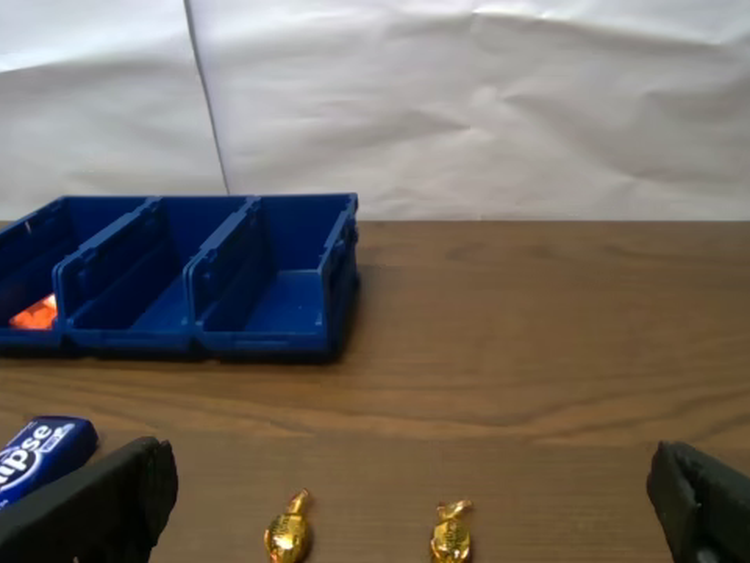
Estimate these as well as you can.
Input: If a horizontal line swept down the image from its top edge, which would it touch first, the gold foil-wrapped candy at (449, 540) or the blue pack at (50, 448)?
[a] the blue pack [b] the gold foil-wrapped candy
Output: a
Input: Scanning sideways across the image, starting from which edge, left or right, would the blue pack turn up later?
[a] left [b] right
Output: b
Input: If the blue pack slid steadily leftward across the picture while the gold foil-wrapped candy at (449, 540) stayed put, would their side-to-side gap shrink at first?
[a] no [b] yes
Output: a
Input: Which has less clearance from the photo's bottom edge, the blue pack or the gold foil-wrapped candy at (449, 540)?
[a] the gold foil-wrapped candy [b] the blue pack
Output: a
